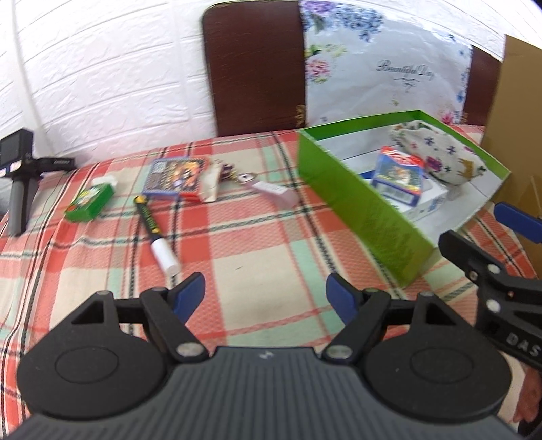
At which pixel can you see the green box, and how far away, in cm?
(356,209), 24.8 cm

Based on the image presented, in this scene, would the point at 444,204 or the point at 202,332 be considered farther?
the point at 444,204

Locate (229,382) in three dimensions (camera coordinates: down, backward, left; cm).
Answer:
(3.8, -4.9, 0.8)

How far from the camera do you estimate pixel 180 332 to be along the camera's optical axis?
0.068 meters

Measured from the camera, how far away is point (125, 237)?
275 mm

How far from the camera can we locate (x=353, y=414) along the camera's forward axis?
38 mm

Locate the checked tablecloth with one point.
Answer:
(257, 236)

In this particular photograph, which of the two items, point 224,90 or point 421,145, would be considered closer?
point 421,145

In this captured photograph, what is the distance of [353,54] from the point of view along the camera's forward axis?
378mm

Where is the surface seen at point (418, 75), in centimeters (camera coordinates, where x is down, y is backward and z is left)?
(-31.6, -41.7, -34.3)

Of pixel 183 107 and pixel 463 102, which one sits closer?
pixel 183 107

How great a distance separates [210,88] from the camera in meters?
0.398

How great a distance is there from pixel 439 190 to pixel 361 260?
150 mm

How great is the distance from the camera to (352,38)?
14.02 inches

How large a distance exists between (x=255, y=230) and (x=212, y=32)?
1.083ft

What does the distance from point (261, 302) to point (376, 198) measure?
13.9cm

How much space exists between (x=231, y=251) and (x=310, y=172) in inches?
5.46

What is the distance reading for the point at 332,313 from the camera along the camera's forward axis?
202 mm

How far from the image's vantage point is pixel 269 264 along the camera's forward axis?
9.61 inches
